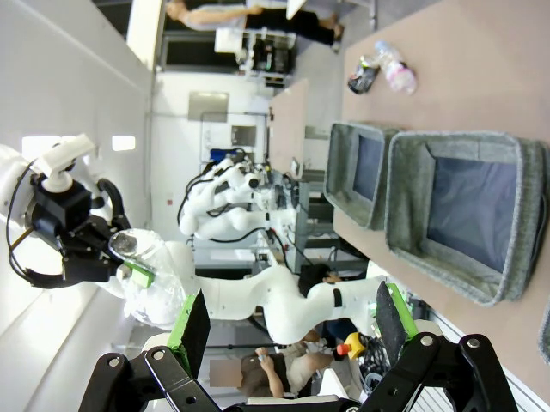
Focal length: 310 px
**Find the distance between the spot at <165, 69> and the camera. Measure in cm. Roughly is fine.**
It's about 523 centimetres away.

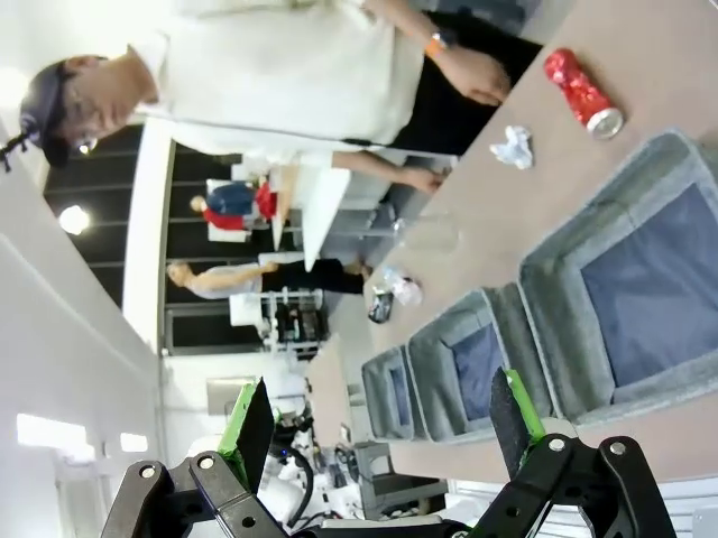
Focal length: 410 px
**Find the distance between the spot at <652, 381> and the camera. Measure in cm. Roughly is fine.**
It's about 36 centimetres away.

